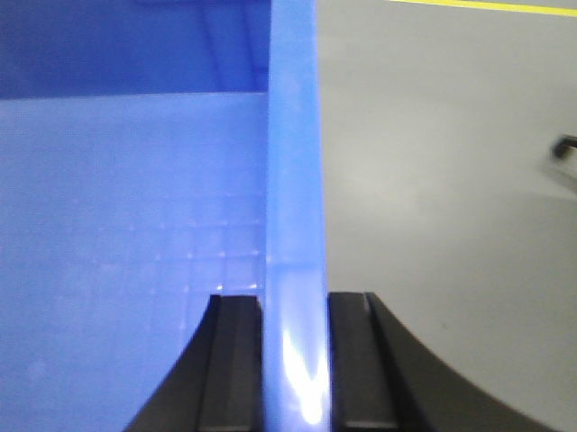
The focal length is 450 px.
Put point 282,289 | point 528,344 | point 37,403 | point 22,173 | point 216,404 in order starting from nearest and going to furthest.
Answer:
point 216,404 → point 282,289 → point 37,403 → point 22,173 → point 528,344

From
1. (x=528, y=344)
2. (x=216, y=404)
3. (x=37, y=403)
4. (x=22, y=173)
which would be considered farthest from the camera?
(x=528, y=344)

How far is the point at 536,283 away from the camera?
130.7 cm

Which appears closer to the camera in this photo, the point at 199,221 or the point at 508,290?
the point at 199,221

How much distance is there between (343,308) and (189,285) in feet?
0.593

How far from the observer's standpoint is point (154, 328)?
0.867 feet

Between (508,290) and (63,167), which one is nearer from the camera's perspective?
(63,167)

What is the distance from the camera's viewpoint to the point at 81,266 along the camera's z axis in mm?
284

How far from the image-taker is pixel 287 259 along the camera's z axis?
0.446 feet

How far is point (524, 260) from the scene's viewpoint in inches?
52.99

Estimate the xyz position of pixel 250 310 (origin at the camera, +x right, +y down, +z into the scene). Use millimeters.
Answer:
(-9, 27, 110)

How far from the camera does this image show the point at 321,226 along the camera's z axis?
0.498 feet

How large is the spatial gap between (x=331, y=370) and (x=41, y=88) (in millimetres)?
359

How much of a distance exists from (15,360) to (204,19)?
23.7cm

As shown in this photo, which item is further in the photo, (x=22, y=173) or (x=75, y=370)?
(x=22, y=173)

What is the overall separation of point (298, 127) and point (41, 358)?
0.211 m

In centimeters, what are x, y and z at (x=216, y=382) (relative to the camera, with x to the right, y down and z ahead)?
(-1.4, 3.5, 8.6)

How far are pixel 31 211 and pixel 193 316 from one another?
0.464 ft

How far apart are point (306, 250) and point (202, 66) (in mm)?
230

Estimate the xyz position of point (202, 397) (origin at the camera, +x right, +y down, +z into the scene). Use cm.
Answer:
(-1.5, 3.5, 8.1)

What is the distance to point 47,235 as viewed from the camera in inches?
11.74

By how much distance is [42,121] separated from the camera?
1.172 feet

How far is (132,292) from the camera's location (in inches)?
10.79
